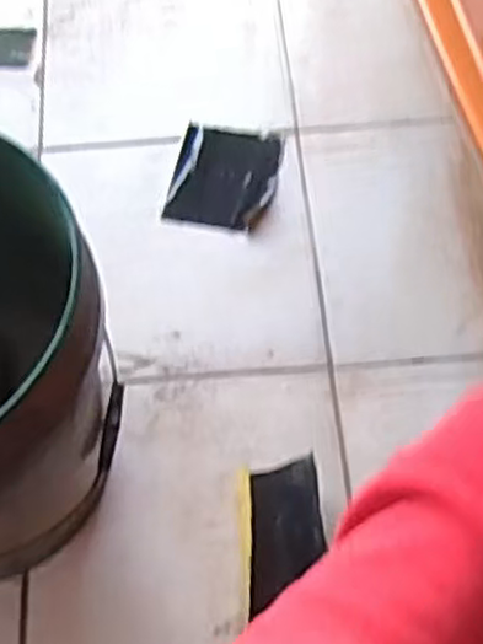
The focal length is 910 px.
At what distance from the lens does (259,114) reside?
1.061 m

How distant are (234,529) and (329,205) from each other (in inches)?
14.53

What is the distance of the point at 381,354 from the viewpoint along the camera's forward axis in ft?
3.044

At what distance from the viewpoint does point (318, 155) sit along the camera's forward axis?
103.3cm

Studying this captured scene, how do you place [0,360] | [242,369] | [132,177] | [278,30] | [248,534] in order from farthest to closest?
[278,30]
[132,177]
[242,369]
[248,534]
[0,360]

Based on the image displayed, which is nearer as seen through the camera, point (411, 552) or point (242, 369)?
point (411, 552)

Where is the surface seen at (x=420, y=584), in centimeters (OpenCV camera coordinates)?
(5.9, 8.6, 30.7)

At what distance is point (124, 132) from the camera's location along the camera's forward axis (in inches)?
41.22

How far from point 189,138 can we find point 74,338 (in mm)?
498

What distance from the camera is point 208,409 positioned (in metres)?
0.899

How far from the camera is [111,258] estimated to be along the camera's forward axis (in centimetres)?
96.9

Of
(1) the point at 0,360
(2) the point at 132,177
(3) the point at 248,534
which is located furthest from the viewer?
(2) the point at 132,177

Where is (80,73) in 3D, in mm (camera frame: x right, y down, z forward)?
(-197, -304, 1094)

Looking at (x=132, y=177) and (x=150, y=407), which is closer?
(x=150, y=407)

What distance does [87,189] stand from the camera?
0.998m

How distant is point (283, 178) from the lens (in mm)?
1018

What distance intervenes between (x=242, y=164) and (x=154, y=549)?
17.19 inches

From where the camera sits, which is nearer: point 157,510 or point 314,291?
point 157,510

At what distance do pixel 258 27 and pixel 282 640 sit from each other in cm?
93.9

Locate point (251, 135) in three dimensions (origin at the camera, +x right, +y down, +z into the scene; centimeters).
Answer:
(1.1, -21.5, 104.5)

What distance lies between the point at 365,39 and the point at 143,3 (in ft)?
0.963

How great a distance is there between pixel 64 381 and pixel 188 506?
302 millimetres

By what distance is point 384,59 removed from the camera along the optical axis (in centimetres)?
109.1
